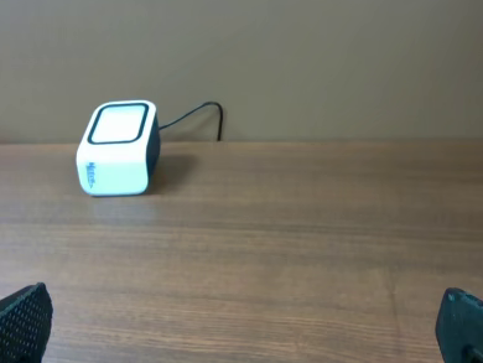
right shift needed to reach the white barcode scanner at (119, 145)?
[a] No [b] Yes
[a] No
Is the gripper going to be short of the white barcode scanner at (119, 145) even after moving 92 cm in the direction it points?
[a] No [b] Yes
[a] No
